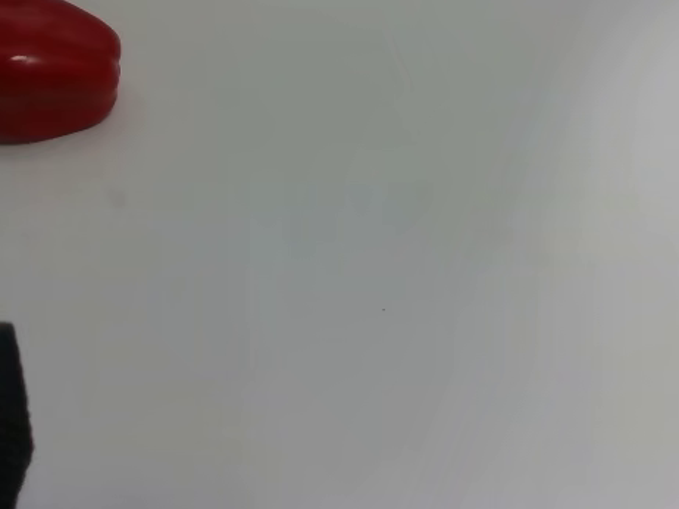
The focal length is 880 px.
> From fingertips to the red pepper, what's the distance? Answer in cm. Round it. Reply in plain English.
Estimated at 39 cm.
